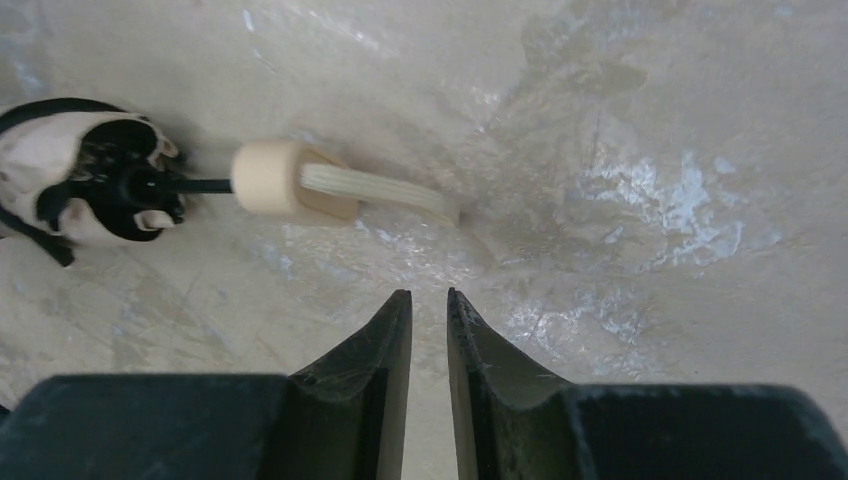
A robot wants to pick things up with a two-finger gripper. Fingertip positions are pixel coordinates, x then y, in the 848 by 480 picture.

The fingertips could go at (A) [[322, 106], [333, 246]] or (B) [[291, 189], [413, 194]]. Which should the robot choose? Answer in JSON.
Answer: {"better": "A", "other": "too_narrow"}

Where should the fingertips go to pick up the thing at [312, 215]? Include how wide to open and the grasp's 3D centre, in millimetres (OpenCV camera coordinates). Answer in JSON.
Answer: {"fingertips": [[356, 108], [362, 246]], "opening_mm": 52, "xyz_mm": [-28, -25, 165]}

